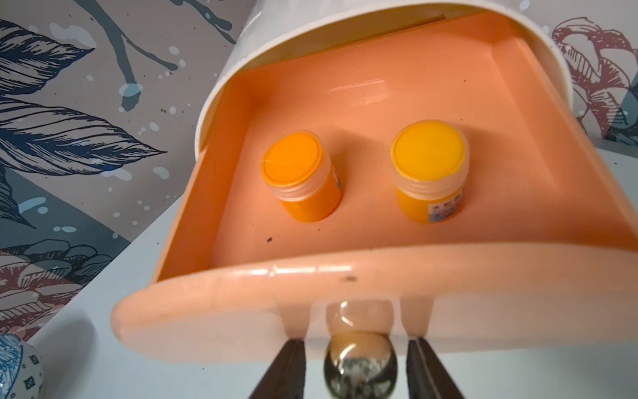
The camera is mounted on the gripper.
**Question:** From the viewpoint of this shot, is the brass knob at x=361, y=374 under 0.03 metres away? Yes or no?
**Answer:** no

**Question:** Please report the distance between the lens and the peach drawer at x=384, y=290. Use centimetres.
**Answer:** The camera is 6.5 centimetres from the peach drawer at x=384, y=290.

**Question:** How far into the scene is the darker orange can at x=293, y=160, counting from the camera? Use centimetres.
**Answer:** I'd say 13.5 centimetres.

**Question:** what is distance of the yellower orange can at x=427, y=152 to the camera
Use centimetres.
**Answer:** That's 11.5 centimetres.

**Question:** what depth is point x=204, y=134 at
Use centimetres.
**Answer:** That's 16.6 centimetres.

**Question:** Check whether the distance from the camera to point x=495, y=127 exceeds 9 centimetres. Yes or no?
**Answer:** yes

